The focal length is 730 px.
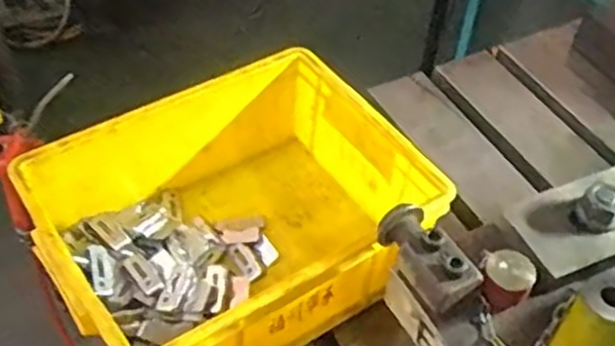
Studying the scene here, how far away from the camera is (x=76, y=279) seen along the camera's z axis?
0.599 m

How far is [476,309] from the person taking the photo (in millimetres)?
586

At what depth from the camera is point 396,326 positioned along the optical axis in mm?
711

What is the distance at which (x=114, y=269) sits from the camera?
703 mm

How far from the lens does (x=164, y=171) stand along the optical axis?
78.1 centimetres

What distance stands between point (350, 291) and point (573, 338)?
23.2cm

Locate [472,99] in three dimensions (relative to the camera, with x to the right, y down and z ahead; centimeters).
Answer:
(22.6, -10.0, 99.7)

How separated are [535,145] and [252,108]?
1.312 feet

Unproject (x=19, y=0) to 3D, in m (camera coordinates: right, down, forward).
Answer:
(-0.956, -0.573, 2.444)

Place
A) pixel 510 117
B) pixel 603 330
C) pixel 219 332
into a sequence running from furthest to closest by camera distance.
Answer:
1. pixel 510 117
2. pixel 219 332
3. pixel 603 330

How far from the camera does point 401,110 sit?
3.022 feet

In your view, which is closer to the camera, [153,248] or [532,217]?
[532,217]

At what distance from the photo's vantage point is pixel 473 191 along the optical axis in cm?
91.5

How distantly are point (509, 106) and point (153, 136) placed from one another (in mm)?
504

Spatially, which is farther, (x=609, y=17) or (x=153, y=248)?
(x=609, y=17)

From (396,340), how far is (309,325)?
87mm

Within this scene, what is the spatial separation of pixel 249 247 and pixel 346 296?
0.125m

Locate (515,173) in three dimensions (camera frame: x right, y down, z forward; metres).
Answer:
(0.269, 0.000, 0.938)

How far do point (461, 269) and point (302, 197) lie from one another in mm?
307

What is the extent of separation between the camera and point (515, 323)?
1.905 ft

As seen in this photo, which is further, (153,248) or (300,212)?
(300,212)

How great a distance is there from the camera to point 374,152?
2.418 ft

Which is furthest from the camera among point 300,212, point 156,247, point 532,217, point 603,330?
point 300,212
